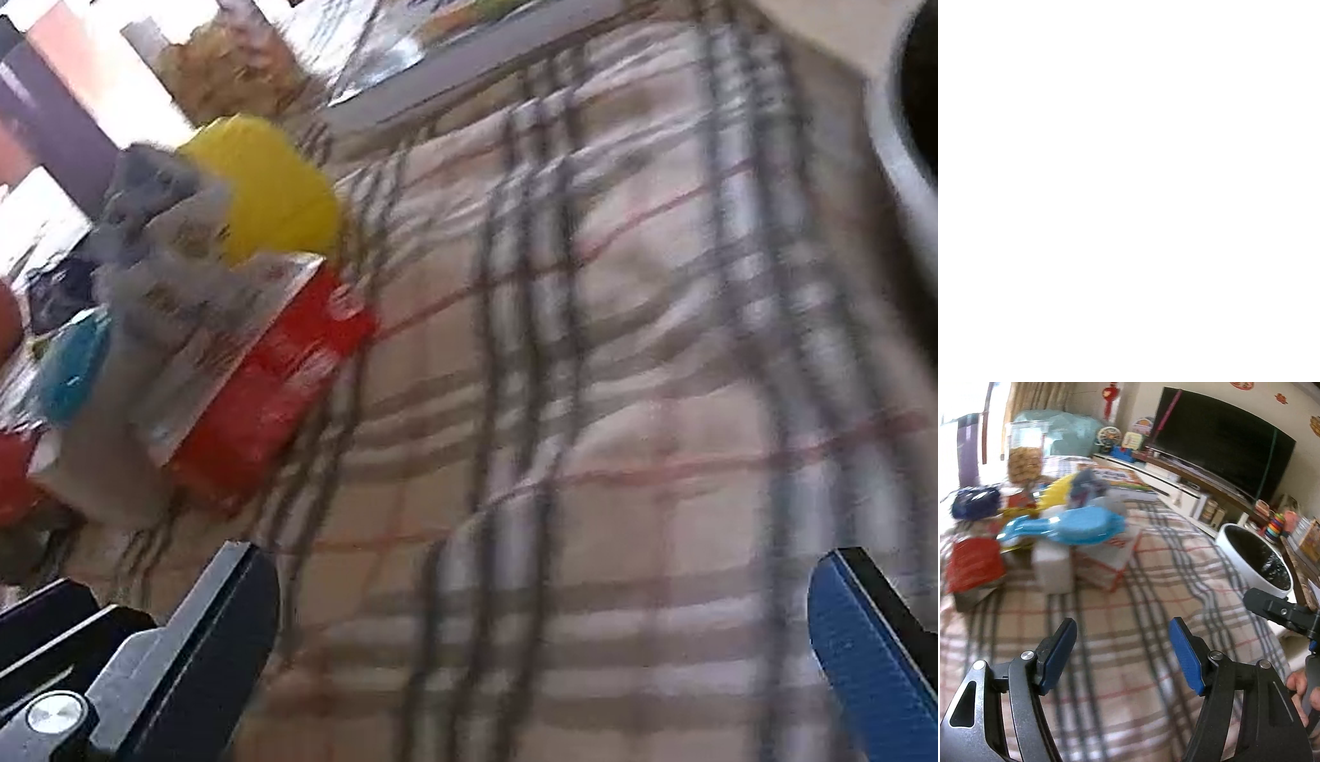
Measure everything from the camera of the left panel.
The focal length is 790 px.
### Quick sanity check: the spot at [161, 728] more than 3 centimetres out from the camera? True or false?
true

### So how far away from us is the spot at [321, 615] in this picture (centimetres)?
approximately 19.6 centimetres

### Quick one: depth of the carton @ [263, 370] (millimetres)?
approximately 241 millimetres

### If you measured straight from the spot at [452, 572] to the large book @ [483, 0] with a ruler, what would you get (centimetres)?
approximately 29.6 centimetres

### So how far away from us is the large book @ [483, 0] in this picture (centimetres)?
approximately 36.0 centimetres

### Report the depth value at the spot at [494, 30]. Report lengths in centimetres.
approximately 32.9 centimetres

